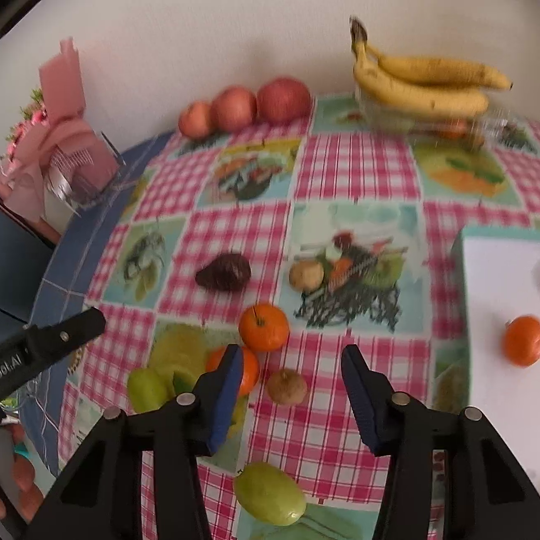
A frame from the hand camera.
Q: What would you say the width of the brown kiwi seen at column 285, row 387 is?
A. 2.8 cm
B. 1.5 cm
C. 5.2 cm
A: A. 2.8 cm
